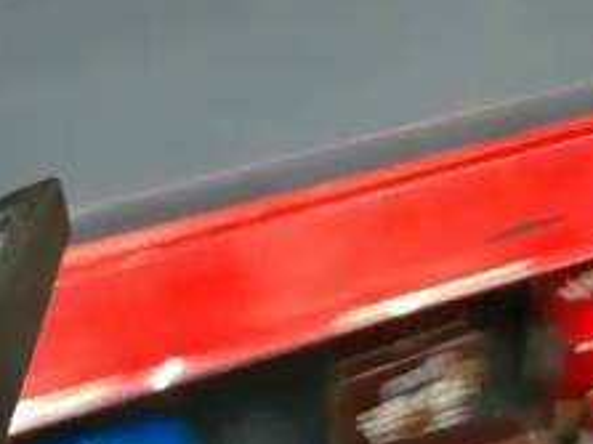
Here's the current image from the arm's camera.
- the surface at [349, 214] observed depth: 226 mm.
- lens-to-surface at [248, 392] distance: 649 mm.
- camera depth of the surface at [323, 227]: 226 mm.
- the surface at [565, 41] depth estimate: 258 mm.
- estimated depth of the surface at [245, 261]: 226 mm.
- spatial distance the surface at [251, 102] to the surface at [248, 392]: 430 mm.
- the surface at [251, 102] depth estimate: 251 mm.
